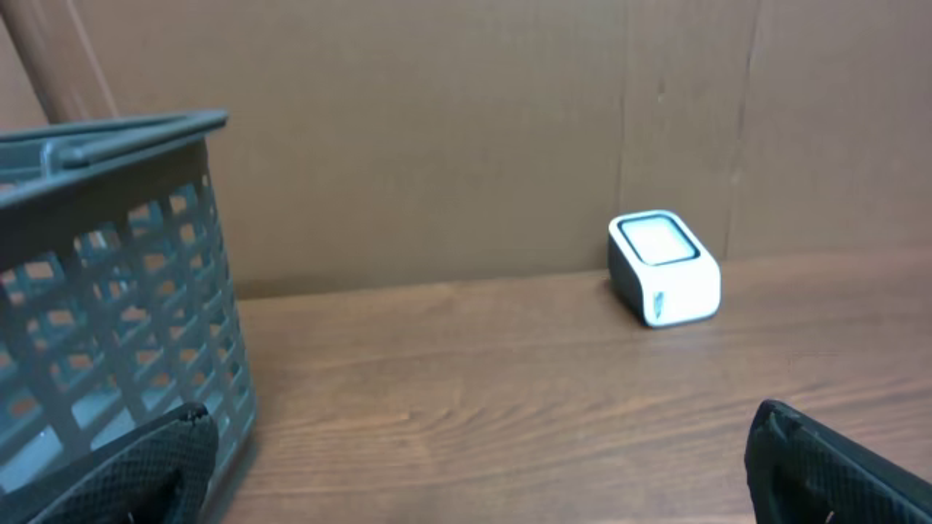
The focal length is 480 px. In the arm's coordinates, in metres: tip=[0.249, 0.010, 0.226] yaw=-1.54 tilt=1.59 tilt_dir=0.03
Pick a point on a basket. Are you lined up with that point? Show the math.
Basket: at (121, 336)
Spot straight below the gripper: below the picture
Gap right in the picture ≈ -0.185 m
Gap up in the picture ≈ 0.133 m
Picture right, in the arm's axes = (cos(yaw), sin(yaw)) = (cos(-1.54), sin(-1.54)) = (0.031, -1.000)
Picture up, in the arm's axes = (-sin(yaw), cos(yaw)) = (1.000, 0.031)
Move = gap right × picture right + gap up × picture up = -0.185 × (0.031, -1.000) + 0.133 × (1.000, 0.031) = (0.127, 0.189) m
New position = tip + move = (0.249, 0.010) + (0.127, 0.189) = (0.376, 0.199) m
Length of the move = √(0.127² + 0.189²) = 0.228 m
Lined up (within 0.02 m)? 0.228 ≥ 0.02, so no
